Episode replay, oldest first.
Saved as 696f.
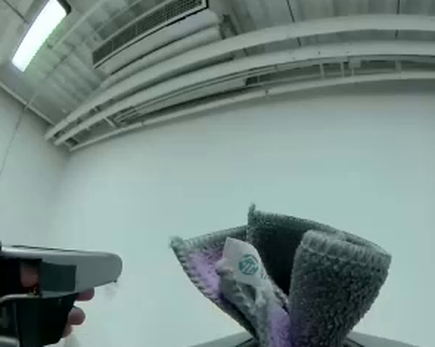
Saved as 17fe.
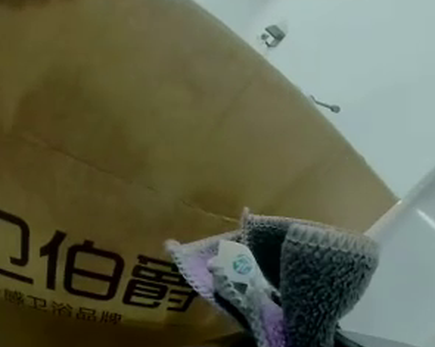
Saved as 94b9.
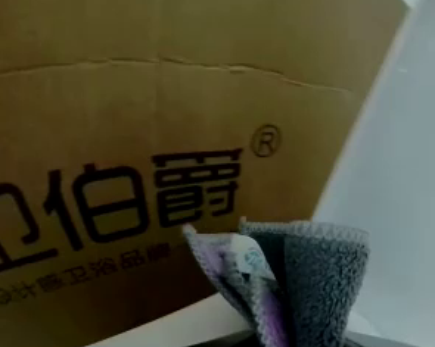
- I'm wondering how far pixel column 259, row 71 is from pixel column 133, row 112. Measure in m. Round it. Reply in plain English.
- A string stretched from pixel column 133, row 112 to pixel column 259, row 71 would measure 0.1 m.
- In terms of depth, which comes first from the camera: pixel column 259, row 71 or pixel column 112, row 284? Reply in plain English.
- Measured from the camera, the closer of pixel column 259, row 71 and pixel column 112, row 284 is pixel column 259, row 71.
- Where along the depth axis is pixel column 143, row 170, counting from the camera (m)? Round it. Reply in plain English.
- Seen from the camera, pixel column 143, row 170 lies at a depth of 0.2 m.
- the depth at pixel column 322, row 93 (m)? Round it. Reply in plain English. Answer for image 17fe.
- The camera is separated from pixel column 322, row 93 by 0.6 m.
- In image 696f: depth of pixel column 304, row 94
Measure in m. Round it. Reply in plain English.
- Seen from the camera, pixel column 304, row 94 lies at a depth of 1.6 m.
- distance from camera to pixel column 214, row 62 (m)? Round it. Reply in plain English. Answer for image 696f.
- The range from the camera to pixel column 214, row 62 is 1.7 m.
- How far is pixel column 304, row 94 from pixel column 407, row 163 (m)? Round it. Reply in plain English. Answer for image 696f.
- As the crow flies, pixel column 304, row 94 to pixel column 407, row 163 is 0.9 m.
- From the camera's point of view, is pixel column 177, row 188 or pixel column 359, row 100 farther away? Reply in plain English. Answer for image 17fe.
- Of the two, pixel column 359, row 100 and pixel column 177, row 188, the farther is pixel column 359, row 100.
